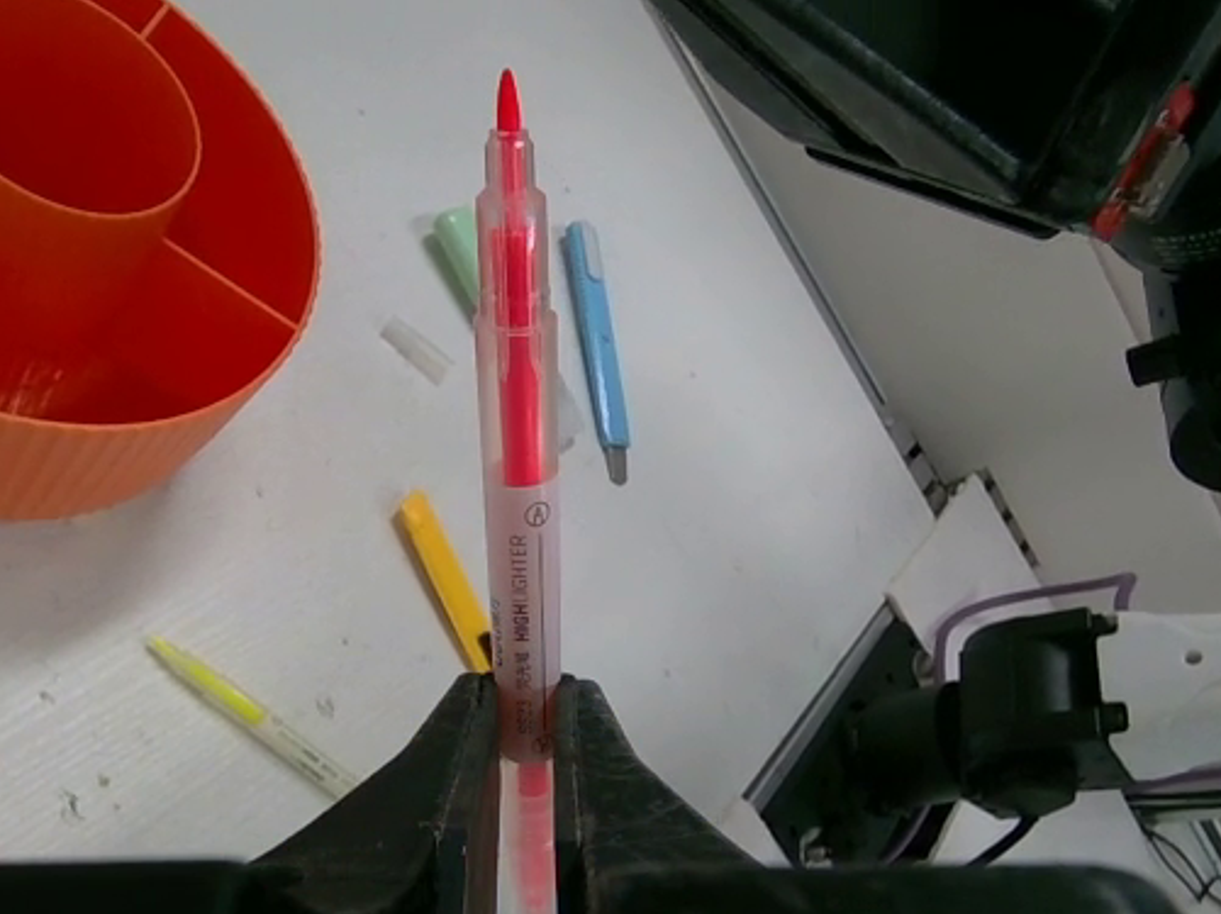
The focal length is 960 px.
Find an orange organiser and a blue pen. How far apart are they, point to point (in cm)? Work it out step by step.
Orange organiser: at (32, 444), depth: about 22.8 cm
Blue pen: at (595, 357), depth: about 48.7 cm
Offset across the image: about 16.5 cm
Depth offset = 48.7 - 22.8 = 25.9 cm
Distance = sqrt(offset across the image^2 + depth offset^2) = sqrt(16.5^2 + 25.9^2) = 30.7 cm
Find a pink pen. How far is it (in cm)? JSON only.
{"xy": [513, 357], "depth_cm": 11.8}
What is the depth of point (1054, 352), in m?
0.68
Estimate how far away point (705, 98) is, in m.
0.65
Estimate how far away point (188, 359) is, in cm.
29.1
